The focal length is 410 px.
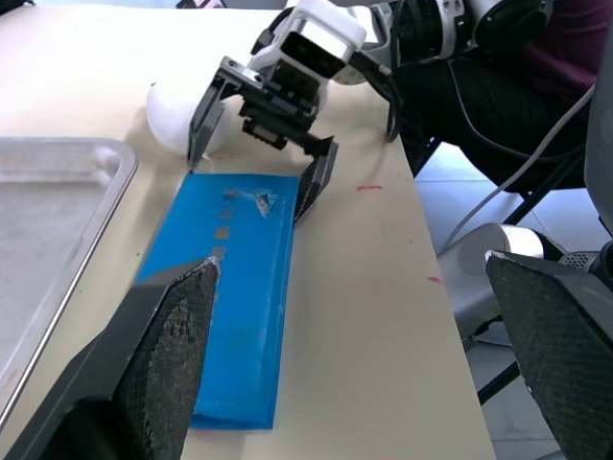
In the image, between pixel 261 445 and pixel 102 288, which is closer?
pixel 261 445

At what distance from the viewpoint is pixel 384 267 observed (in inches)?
10.07

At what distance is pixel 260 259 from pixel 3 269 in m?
0.163

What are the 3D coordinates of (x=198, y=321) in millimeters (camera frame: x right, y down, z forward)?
(-23, 19, 88)

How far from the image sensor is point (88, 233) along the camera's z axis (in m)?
0.257

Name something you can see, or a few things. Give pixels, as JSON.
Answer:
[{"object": "pack", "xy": [236, 290]}]

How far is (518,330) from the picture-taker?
88mm

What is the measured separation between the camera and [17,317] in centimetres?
22.7

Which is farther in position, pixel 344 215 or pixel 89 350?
pixel 344 215

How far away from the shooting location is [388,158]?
1.128 ft

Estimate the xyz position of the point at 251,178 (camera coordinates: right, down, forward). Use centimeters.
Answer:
(-3.8, -3.5, 28.4)

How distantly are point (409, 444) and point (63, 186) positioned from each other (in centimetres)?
29.7

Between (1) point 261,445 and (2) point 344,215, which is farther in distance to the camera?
(2) point 344,215

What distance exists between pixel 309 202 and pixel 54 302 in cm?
16.1

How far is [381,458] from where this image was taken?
17.6 centimetres

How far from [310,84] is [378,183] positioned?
3.56 inches

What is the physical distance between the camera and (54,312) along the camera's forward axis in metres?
0.221

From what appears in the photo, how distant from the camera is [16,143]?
0.320 m
